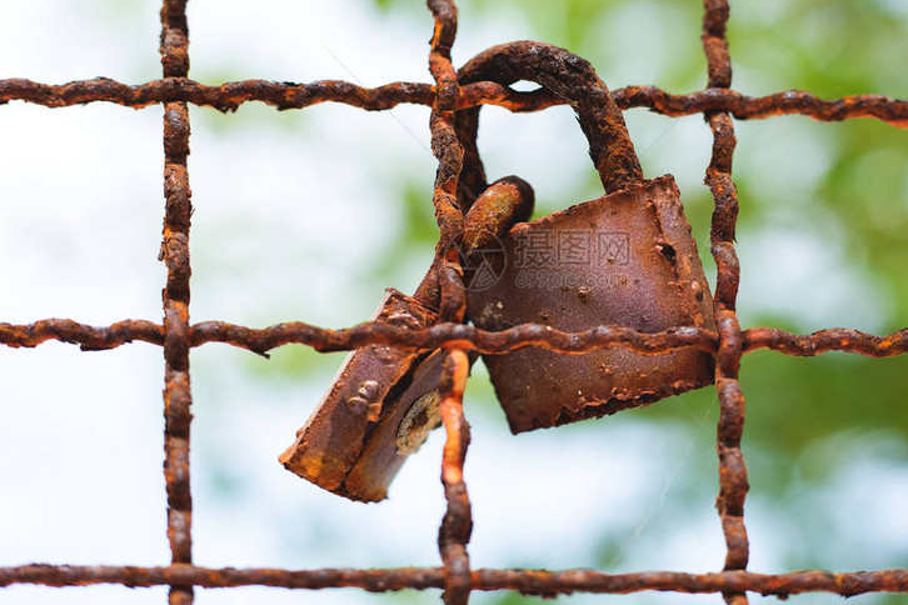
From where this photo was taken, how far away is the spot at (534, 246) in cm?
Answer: about 28 cm
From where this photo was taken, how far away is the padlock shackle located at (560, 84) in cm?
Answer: about 28 cm
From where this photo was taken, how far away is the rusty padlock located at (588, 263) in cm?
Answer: about 28 cm
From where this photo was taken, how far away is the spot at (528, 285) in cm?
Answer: about 28 cm
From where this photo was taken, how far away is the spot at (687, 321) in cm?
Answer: about 28 cm
